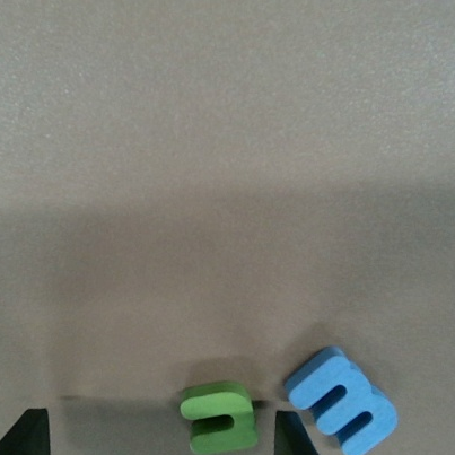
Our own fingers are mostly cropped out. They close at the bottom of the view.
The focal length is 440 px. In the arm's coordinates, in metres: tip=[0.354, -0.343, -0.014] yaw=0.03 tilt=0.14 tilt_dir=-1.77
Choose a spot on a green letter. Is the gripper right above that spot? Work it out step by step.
Green letter: pixel (220, 416)
Spot straight below the gripper: (161, 440)
Offset right in the picture: about 0.021 m
Offset up in the picture: about 0.013 m
Picture right, in the arm's axes = (cos(yaw), sin(yaw)) = (cos(0.03), sin(0.03)) = (1.000, 0.030)
Picture up, in the arm's axes = (-sin(yaw), cos(yaw)) = (-0.030, 1.000)
Move = offset right * picture right + offset up * picture up = 0.021 * (1.000, 0.030) + 0.013 * (-0.030, 1.000) = (0.021, 0.014) m
New position = tip + move = (0.354, -0.343) + (0.021, 0.014) = (0.375, -0.329) m
Length of the move = sqrt(0.021^2 + 0.014^2) = 0.025 m
Lined up (within 0.02 m)? 0.025 >= 0.02, so no
